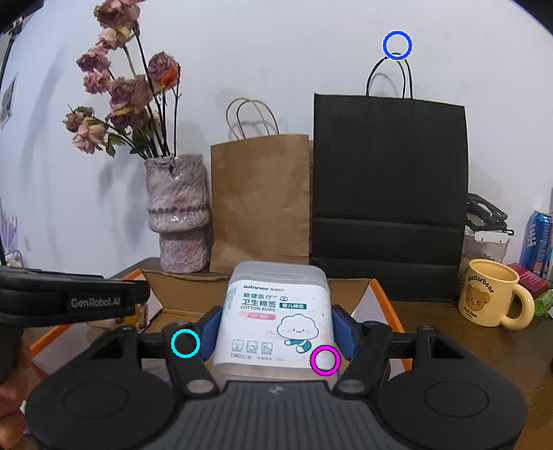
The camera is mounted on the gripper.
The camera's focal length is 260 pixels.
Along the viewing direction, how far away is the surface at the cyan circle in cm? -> 7.9
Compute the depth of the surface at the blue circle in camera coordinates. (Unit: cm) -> 35.3
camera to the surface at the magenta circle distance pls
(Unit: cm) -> 10.5
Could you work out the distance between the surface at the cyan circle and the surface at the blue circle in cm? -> 59.1
